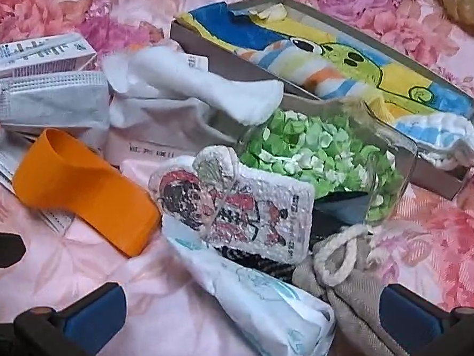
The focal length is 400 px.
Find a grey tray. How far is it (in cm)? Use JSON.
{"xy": [441, 178], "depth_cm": 32.0}
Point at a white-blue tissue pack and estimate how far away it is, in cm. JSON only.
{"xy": [264, 312], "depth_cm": 16.2}
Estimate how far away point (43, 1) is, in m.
0.358
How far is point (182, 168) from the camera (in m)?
0.216
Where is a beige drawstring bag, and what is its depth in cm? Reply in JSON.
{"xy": [355, 301], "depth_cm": 18.7}
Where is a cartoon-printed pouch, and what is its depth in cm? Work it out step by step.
Position in the image: (238, 213)
Edge pixels: (159, 169), (310, 237)
Span in the image = √((310 − 159)² + (237 − 169)²) = 166 px
True span ≈ 9.2 cm
Distance from the camera = focal length × true span ÷ span in the image = 400 × 9.2 ÷ 166 = 22.2 cm
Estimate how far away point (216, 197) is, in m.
0.215
